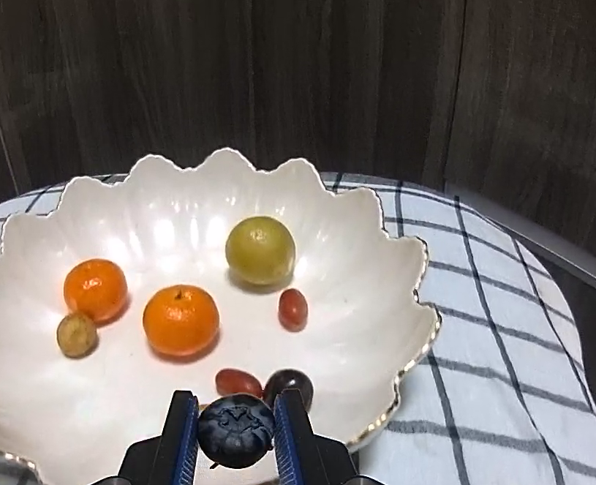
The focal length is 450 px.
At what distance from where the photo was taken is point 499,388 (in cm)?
25.3

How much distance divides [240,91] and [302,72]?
5.32 inches

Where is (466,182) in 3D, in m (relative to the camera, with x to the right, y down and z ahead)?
(0.225, -0.082, 0.568)

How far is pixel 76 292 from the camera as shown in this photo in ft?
0.873

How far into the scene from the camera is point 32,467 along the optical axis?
0.462 feet

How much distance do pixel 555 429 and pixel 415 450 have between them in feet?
0.305

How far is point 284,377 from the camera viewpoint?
0.736ft

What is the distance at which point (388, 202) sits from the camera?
43.1cm

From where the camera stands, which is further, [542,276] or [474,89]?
[474,89]

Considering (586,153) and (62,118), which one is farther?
(62,118)

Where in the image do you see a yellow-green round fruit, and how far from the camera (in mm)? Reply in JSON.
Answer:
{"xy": [260, 250], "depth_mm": 297}

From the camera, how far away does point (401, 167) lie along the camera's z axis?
25.00 inches

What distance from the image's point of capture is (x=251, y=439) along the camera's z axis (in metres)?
0.106

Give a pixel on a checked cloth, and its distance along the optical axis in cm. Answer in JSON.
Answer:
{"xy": [507, 378], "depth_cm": 25.9}

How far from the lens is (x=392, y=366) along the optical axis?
21.5cm

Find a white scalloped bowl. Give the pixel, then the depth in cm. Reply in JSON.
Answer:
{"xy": [405, 283], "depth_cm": 25.7}

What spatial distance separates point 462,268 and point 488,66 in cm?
27.8

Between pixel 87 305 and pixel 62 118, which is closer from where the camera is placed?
pixel 87 305

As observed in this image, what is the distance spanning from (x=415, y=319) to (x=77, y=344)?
0.654 ft

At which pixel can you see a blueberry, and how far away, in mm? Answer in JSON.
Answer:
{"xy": [237, 431], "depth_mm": 106}

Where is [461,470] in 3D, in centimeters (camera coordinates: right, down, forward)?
(9.2, 11.8, 20.9)
